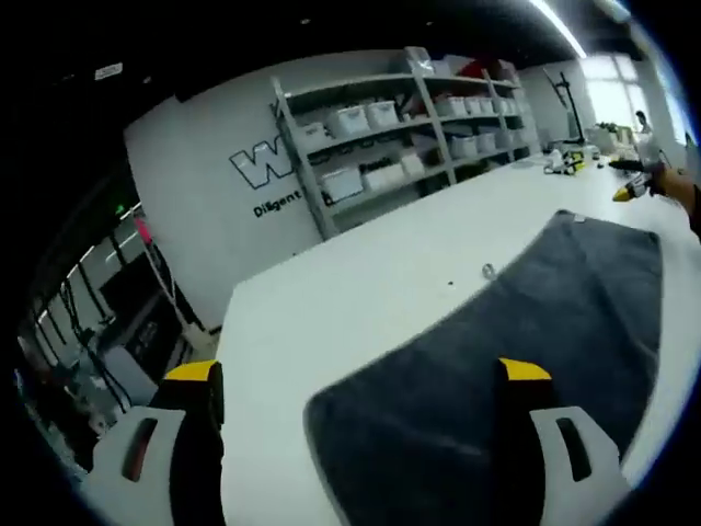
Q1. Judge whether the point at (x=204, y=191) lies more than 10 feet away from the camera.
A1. no

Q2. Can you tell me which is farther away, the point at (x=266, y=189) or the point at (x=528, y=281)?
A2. Between the point at (x=528, y=281) and the point at (x=266, y=189), the one that lies farther from the camera is the point at (x=266, y=189).

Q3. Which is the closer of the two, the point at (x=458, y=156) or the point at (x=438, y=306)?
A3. In the depth comparison of the point at (x=458, y=156) and the point at (x=438, y=306), the closer one is the point at (x=438, y=306).

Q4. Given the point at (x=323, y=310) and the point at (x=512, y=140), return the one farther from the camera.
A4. From the camera's viewpoint, the farther of the point at (x=323, y=310) and the point at (x=512, y=140) is the point at (x=512, y=140).

